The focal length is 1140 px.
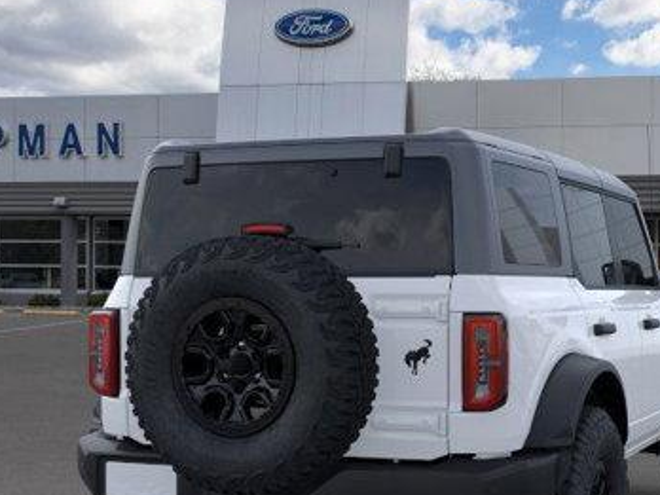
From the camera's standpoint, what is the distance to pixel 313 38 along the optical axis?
97.6 feet

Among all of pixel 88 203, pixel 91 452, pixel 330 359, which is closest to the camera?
pixel 330 359

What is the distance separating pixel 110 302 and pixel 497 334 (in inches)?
62.7

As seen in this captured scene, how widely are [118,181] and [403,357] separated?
29.4 meters

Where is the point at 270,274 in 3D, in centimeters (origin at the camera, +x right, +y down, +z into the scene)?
(-20, 9, 380)

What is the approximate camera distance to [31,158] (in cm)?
3327

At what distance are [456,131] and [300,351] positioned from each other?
3.50 ft

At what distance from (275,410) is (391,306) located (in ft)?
1.82

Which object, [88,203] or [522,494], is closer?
[522,494]

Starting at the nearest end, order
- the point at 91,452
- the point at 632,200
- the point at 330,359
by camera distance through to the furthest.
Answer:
the point at 330,359 → the point at 91,452 → the point at 632,200

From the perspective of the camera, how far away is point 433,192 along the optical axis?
4.19 metres

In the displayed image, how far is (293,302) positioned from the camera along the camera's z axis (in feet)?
12.3

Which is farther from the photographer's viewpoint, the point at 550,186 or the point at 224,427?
the point at 550,186

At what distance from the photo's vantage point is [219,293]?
12.7 feet

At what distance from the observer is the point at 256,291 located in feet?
12.5

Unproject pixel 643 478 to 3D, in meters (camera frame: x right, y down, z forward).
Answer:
(2.17, 1.61, 7.72)

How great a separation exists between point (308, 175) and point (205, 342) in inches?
32.8

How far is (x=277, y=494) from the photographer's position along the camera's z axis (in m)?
3.87

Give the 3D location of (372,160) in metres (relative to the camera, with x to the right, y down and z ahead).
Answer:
(0.16, -0.33, 4.31)

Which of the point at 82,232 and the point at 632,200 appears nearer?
the point at 632,200

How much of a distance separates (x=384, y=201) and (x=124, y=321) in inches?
44.1

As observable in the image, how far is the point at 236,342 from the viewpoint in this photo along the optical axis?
3915 mm

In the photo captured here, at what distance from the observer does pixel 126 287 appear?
14.9ft
